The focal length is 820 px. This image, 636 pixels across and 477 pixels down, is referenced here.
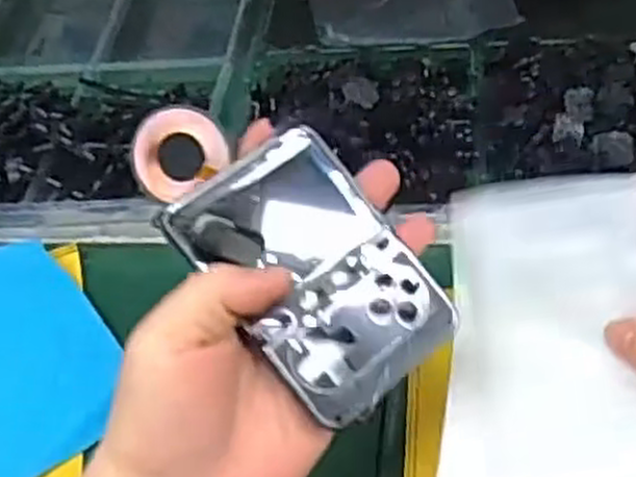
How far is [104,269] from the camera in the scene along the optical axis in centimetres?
53.0

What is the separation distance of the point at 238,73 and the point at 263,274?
1.039 feet

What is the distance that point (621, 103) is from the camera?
488 millimetres

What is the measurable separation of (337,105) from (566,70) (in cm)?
15.0

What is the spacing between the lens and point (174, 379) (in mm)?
292

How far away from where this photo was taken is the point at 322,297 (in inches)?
12.78

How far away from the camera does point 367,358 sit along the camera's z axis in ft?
1.05

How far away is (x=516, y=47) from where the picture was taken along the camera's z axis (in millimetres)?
557

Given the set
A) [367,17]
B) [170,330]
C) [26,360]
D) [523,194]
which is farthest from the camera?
[367,17]

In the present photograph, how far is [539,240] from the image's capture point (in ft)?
1.18

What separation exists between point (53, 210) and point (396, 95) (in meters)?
0.23

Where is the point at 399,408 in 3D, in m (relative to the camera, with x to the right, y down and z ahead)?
(0.043, 0.087, 0.419)

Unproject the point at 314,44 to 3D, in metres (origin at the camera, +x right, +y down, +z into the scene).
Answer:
(0.000, -0.142, 0.608)

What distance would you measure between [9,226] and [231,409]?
28.9 centimetres

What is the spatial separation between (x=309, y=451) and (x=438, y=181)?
0.24m

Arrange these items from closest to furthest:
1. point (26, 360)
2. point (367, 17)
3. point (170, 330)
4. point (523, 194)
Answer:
point (170, 330) → point (523, 194) → point (26, 360) → point (367, 17)

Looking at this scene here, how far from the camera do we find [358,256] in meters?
0.33

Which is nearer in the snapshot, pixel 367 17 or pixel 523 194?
pixel 523 194

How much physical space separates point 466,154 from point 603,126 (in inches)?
3.43

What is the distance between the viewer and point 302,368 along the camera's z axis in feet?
1.05

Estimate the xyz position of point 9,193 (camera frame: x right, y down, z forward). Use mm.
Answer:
(-188, -28, 555)

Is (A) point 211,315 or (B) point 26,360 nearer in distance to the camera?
(A) point 211,315
